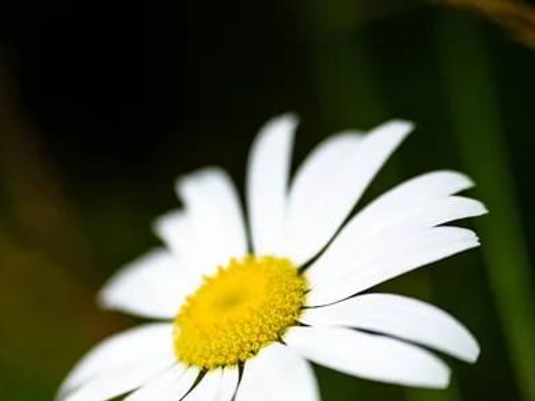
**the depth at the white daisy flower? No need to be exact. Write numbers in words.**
twelve centimetres

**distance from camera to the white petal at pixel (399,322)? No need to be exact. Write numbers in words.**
eleven centimetres

